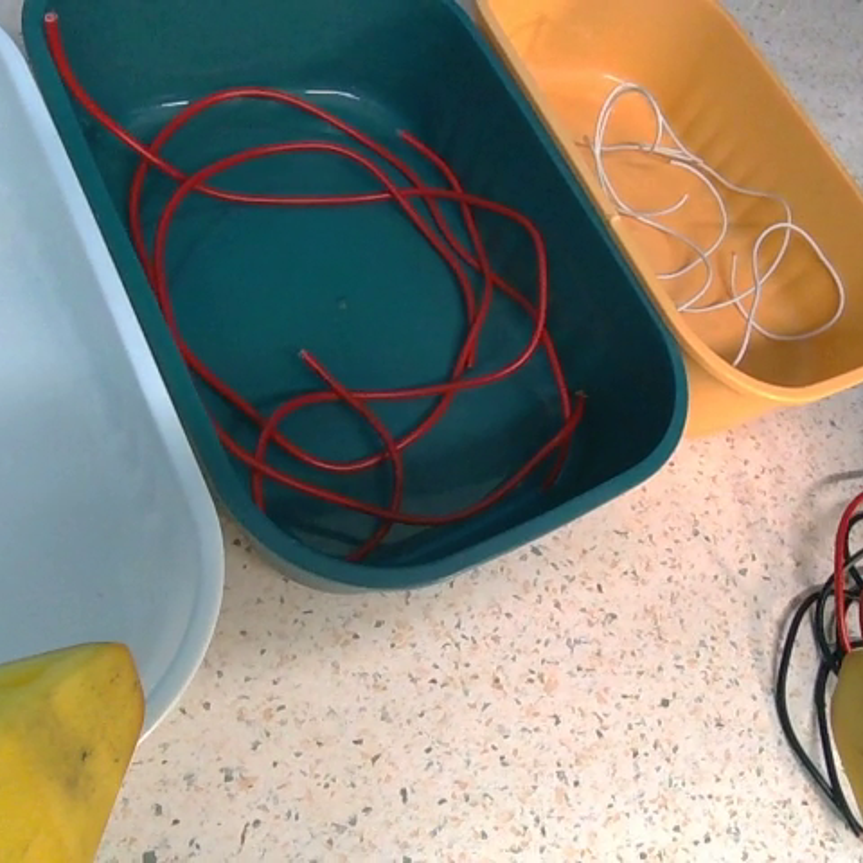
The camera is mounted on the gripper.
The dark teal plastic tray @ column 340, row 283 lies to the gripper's left.
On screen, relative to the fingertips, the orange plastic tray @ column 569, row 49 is higher.
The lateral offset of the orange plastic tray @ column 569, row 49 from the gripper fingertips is 0.043 metres right.
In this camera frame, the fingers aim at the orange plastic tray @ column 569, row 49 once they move up.
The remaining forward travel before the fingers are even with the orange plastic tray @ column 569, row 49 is 0.365 metres.
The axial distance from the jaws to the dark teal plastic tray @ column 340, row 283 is 0.213 metres.
